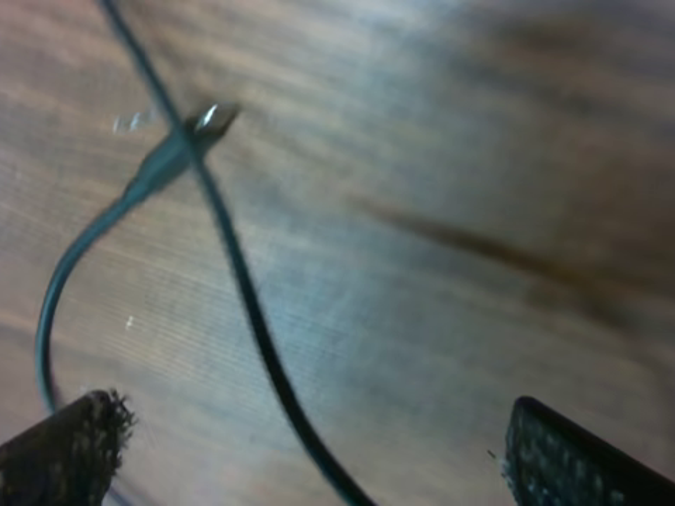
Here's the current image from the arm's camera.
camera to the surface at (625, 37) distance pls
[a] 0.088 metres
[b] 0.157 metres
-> a
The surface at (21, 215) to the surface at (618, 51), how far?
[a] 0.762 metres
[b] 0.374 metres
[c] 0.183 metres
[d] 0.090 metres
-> c
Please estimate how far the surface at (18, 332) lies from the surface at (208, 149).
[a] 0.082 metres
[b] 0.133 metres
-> b
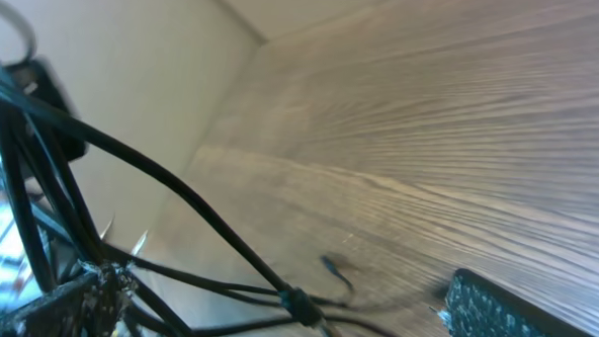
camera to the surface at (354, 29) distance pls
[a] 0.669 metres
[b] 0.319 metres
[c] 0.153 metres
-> a
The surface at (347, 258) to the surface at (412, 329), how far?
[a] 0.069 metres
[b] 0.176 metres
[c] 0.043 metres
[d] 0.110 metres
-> d
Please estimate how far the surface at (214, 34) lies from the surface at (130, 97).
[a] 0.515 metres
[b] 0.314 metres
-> b
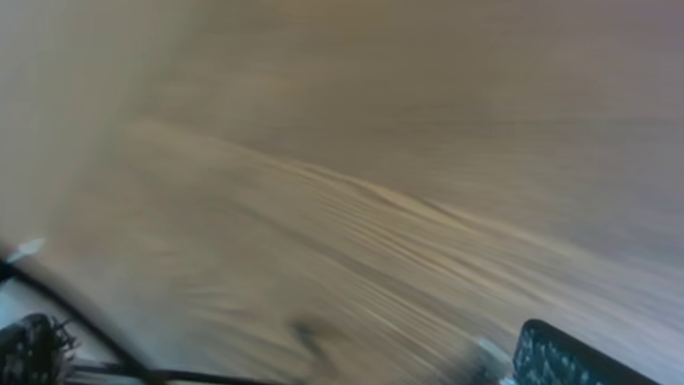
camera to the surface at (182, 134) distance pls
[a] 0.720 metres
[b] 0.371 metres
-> a
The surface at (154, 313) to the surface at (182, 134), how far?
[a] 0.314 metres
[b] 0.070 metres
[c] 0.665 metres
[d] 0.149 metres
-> a
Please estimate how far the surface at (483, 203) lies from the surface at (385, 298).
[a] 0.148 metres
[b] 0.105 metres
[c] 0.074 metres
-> b
